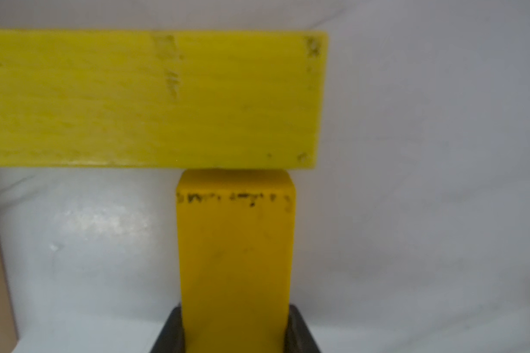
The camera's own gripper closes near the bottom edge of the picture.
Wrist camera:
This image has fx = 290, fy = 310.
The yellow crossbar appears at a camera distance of 6.3 cm.
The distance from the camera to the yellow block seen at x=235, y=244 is 7.1 cm.
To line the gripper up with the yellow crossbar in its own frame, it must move 7.1 cm up.
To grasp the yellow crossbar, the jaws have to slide left.
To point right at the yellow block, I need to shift 0.0 cm right and 3.9 cm up.
